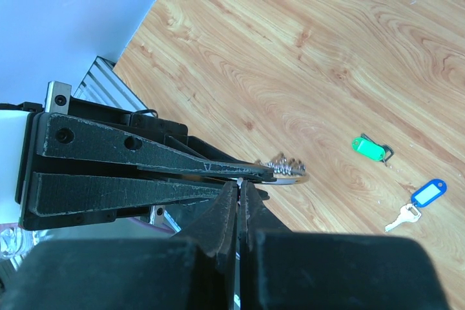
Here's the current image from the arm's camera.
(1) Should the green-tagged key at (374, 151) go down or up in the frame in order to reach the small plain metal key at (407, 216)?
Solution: Down.
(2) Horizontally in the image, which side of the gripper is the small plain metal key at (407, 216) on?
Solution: Right.
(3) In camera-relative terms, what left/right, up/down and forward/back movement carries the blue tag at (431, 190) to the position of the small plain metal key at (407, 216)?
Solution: Left: 26 millimeters, down: 38 millimeters, forward: 12 millimeters.
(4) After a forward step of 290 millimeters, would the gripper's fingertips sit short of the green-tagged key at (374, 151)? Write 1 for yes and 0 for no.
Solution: 0
